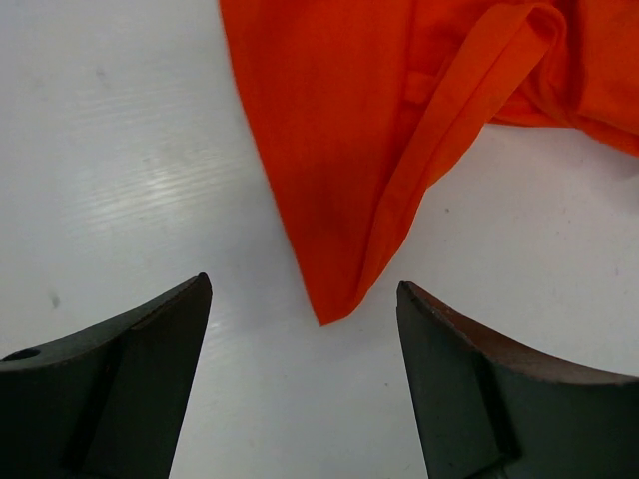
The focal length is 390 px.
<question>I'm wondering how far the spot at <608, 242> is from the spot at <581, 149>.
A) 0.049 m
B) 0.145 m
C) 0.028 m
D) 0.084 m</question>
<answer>D) 0.084 m</answer>
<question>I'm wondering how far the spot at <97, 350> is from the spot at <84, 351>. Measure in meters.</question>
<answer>0.002 m.</answer>
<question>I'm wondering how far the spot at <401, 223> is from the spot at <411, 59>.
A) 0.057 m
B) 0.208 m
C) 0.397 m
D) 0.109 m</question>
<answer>D) 0.109 m</answer>
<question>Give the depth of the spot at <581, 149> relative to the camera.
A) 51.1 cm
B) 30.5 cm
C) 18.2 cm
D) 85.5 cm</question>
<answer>B) 30.5 cm</answer>
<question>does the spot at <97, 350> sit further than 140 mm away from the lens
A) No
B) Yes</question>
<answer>A) No</answer>
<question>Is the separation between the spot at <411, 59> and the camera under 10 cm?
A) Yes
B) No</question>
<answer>B) No</answer>
